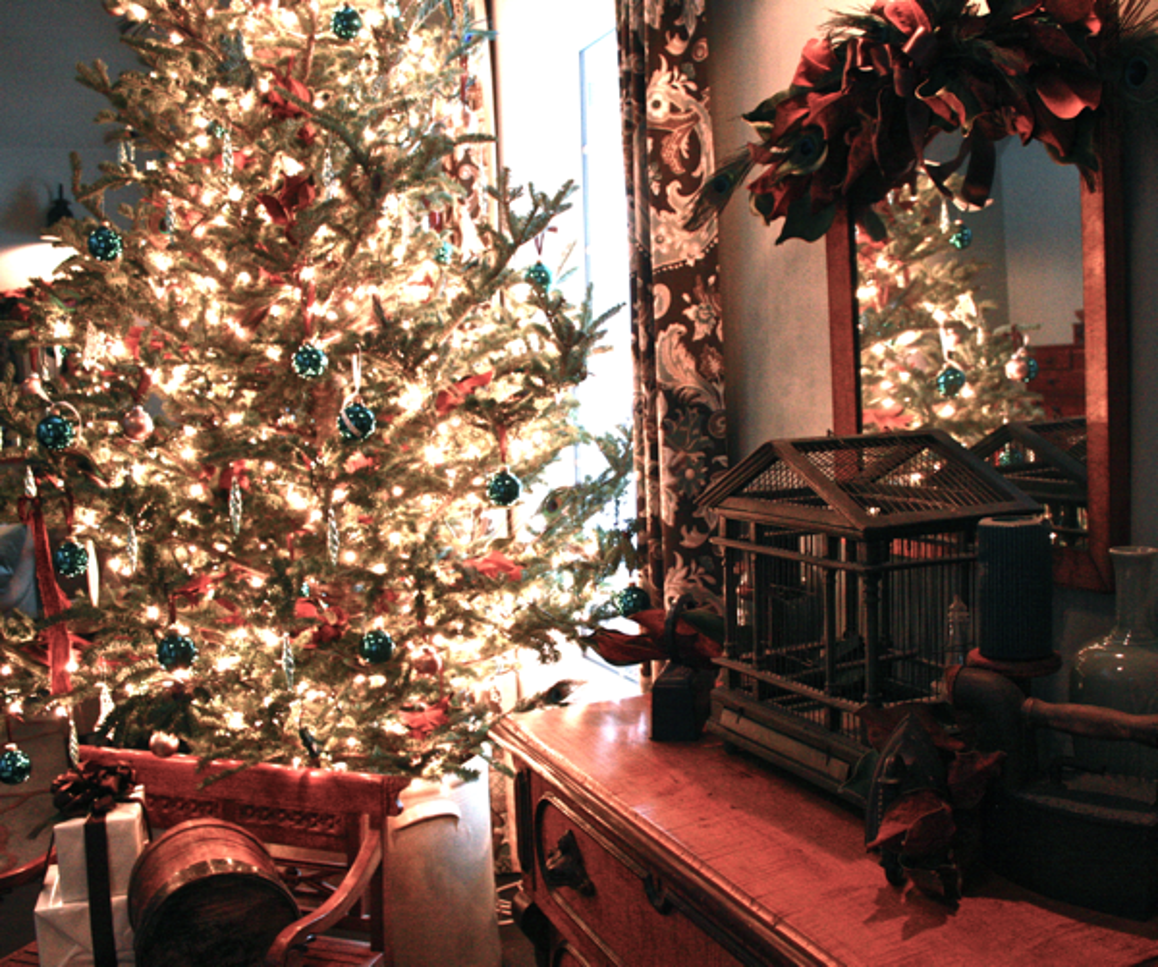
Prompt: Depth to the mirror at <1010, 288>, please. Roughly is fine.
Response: 1.8 m

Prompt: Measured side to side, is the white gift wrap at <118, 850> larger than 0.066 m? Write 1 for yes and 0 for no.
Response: 1

